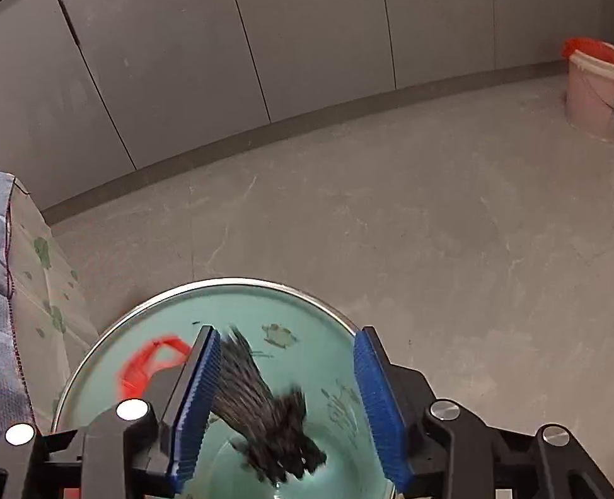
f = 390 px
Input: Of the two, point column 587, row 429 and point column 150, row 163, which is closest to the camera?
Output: point column 587, row 429
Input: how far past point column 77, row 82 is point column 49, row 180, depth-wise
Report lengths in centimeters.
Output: 15.3 cm
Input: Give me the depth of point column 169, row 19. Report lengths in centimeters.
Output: 81.2 cm
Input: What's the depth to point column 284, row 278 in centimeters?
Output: 79.4 cm
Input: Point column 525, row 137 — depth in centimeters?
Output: 97.4 cm
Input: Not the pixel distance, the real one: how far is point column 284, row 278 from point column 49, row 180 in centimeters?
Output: 81.0 cm
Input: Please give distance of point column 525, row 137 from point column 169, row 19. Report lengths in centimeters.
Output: 102.3 cm
